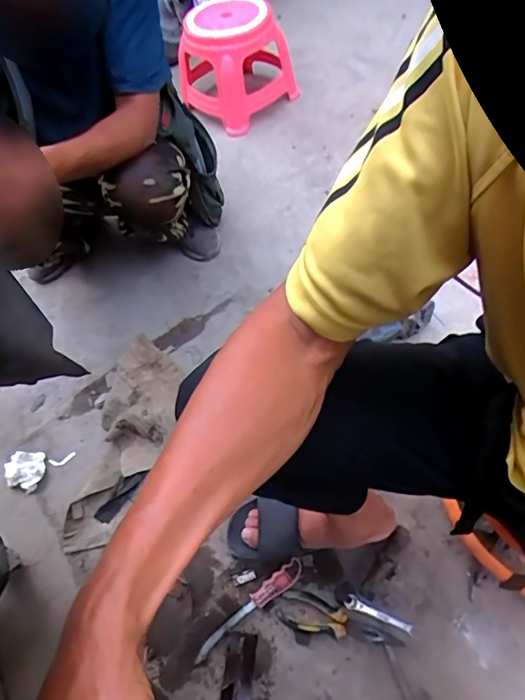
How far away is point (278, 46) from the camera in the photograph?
1422 millimetres

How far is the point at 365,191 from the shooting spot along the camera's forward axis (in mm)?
298

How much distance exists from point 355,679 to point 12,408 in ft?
2.690

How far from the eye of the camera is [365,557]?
78.4 cm

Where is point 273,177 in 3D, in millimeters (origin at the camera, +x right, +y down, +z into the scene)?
(32, -509, 1405)

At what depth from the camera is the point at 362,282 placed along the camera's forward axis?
0.320 metres

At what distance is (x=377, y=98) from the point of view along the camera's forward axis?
1.615m

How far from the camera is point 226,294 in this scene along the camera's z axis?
3.757 ft

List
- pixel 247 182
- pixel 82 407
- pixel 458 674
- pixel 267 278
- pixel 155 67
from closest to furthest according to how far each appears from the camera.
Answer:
pixel 458 674, pixel 155 67, pixel 82 407, pixel 267 278, pixel 247 182

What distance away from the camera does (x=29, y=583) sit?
0.778m

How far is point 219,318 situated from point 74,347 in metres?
0.335

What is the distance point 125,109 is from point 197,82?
948 millimetres

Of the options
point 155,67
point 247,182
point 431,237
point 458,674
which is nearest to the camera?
point 431,237

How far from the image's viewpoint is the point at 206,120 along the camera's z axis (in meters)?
1.521

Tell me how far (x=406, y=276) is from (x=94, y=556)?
0.750m

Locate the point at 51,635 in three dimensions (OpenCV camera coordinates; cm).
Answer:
(-34.7, 47.0, 75.8)

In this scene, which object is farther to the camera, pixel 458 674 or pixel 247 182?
pixel 247 182

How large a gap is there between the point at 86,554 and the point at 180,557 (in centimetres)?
62.0

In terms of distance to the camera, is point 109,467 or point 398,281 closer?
point 398,281

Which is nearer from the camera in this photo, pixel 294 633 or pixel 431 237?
pixel 431 237

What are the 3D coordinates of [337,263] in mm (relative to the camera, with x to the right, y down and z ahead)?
(51, -58, 319)

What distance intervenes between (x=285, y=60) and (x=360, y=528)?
4.471 feet

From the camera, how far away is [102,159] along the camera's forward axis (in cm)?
78.0
